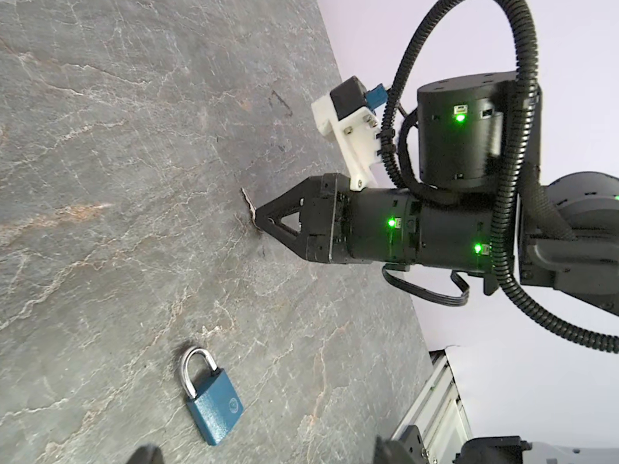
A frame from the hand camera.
Determine whether the blue metal padlock at (214, 406) is wider than 2cm. Return a boolean. True
What's the camera's distance to the silver shackle at (194, 350)? The depth is 29.6cm.
Estimate, in the real 3D scene, the distance from the blue metal padlock at (214, 406) to the silver shackle at (194, 350). It comes to 4.0cm.
